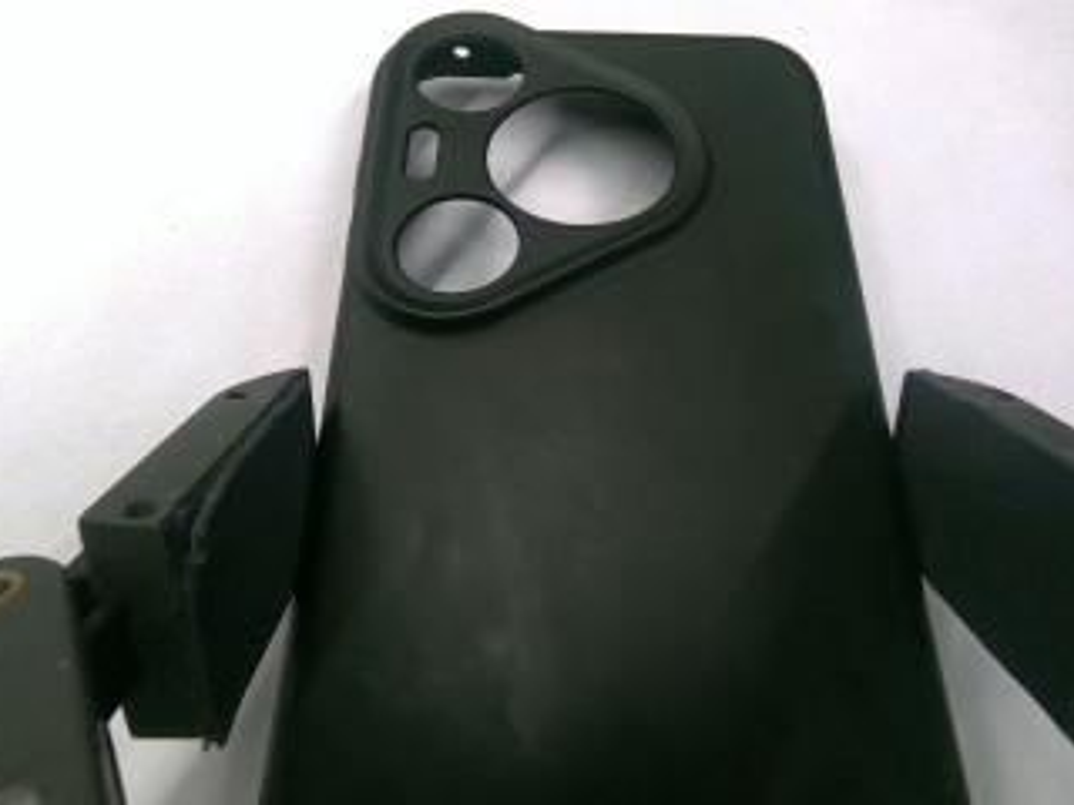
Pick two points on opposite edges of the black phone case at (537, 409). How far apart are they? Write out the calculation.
Real size ≈ 6.8 cm
Opposite edges: (327, 409), (884, 409)
Apparent size = 884 − 327 = 557 px
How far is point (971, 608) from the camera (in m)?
0.08
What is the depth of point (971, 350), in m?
0.11
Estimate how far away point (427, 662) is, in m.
0.08
